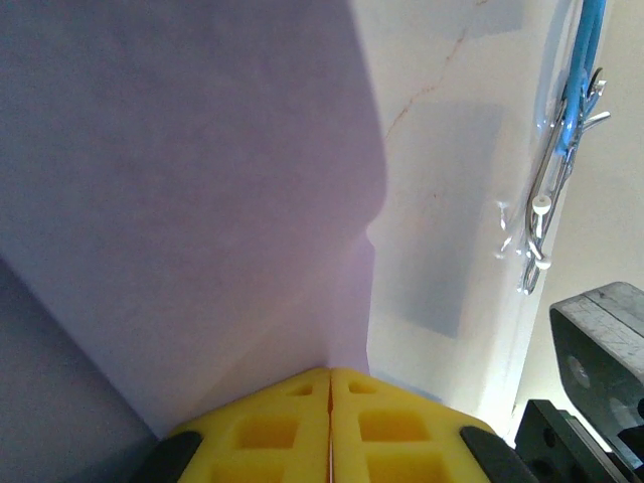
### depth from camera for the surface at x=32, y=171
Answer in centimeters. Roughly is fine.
About 4cm

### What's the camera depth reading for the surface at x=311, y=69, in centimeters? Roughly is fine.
About 7cm

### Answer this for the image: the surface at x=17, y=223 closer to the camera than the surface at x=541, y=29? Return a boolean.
True

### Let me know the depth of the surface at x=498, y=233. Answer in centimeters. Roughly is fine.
About 24cm

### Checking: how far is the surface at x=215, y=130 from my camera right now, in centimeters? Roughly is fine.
About 6cm

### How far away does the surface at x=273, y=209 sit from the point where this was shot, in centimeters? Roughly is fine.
About 7cm

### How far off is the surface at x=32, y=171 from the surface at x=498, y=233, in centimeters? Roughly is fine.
About 24cm

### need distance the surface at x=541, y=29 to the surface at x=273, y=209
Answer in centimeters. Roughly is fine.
About 23cm

